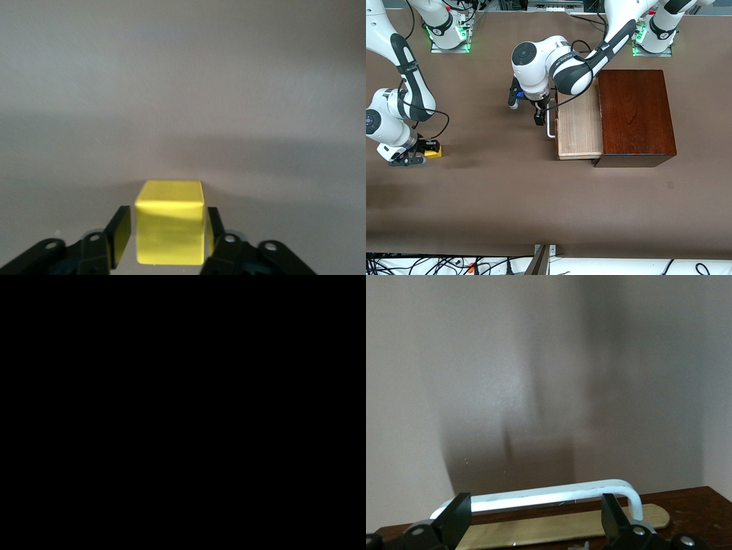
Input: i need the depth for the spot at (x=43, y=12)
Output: about 181 mm
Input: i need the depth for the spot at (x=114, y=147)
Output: about 198 mm
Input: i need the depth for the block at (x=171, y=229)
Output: about 153 mm
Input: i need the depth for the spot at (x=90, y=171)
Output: about 201 mm
